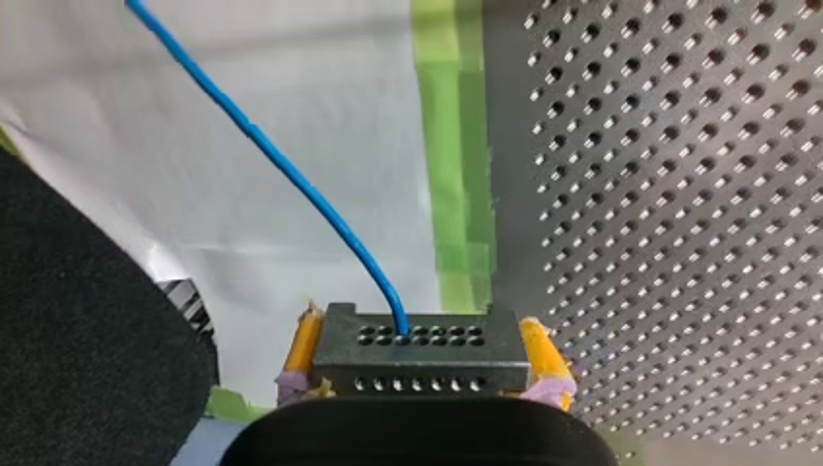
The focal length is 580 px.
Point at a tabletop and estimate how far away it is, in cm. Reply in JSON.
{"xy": [680, 195], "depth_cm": 34.7}
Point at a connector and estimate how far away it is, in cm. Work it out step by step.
Pixel: (418, 348)
Opposite edges: (317, 350), (525, 350)
Span in the image = 525 - 317 = 208 px
True span ≈ 4.1 cm
Distance = focal length × true span / span in the image = 580 × 4.1 / 208 = 11.4 cm
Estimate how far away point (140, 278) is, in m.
0.555
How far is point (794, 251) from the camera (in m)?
0.347
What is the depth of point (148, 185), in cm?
50.0
